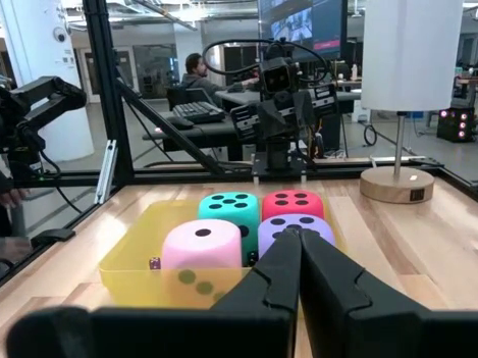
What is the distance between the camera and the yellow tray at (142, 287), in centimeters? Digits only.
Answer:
32.5
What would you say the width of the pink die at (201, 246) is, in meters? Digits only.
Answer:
0.079
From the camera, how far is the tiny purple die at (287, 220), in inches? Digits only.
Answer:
14.7
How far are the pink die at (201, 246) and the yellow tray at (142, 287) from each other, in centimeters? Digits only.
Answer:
7.0
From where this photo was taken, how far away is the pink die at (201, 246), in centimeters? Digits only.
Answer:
33.0
